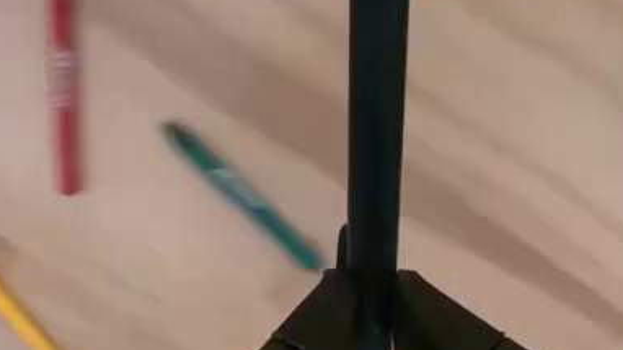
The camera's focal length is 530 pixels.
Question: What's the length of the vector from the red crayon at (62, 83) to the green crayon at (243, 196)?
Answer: 8.6 centimeters

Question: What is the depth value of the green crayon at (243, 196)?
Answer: 22.7 centimeters

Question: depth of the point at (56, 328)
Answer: 25.6 centimeters

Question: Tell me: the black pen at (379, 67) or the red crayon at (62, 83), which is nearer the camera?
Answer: The black pen

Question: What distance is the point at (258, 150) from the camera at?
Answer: 22.1 centimeters

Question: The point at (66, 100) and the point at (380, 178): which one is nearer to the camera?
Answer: The point at (380, 178)

